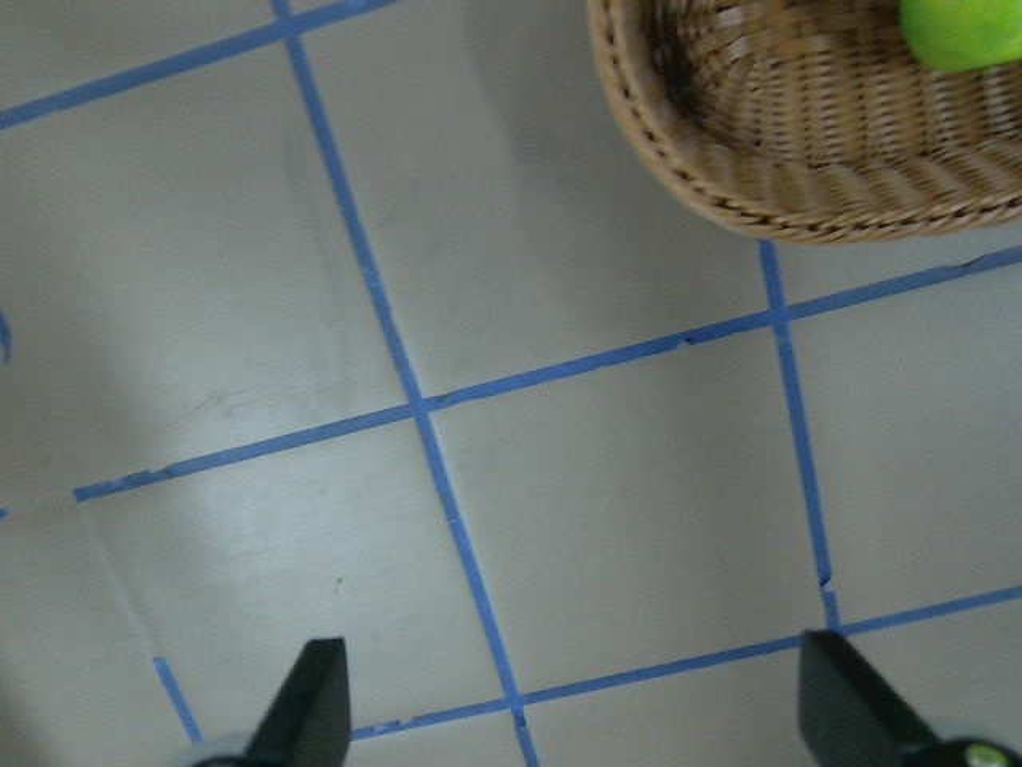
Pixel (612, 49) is 6 cm above the work surface.
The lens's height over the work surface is 46 cm.
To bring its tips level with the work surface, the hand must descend 32 cm.
